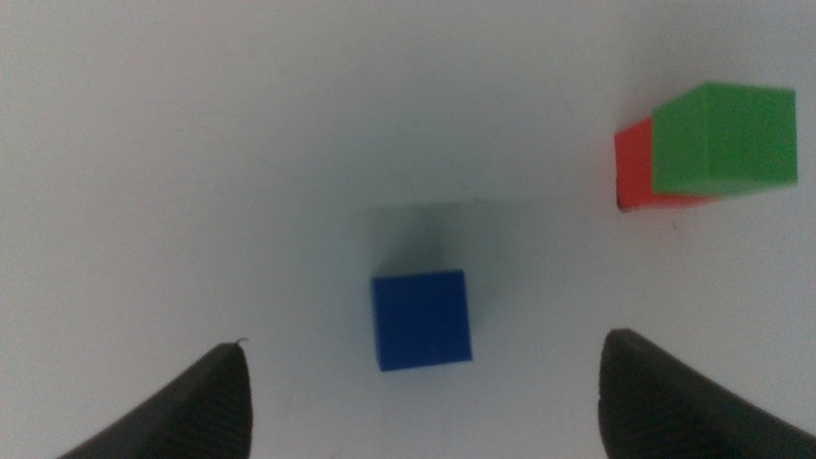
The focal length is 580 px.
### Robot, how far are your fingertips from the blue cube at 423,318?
Approx. 0.184 metres.

